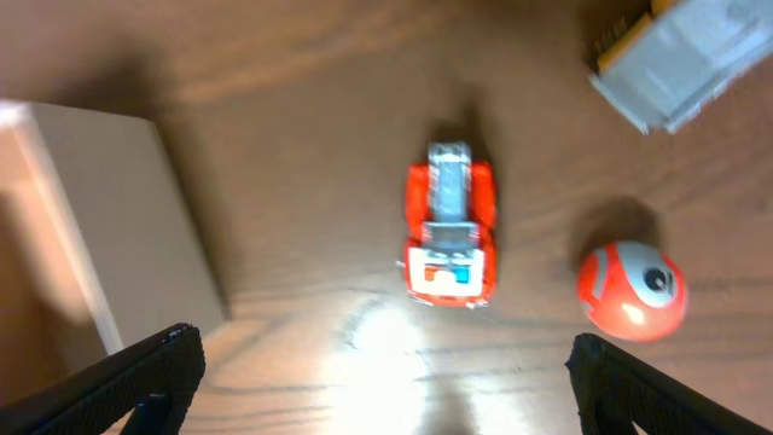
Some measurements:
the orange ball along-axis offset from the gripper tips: 11.0 centimeters.
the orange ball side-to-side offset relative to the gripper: Right 13.9 centimeters.
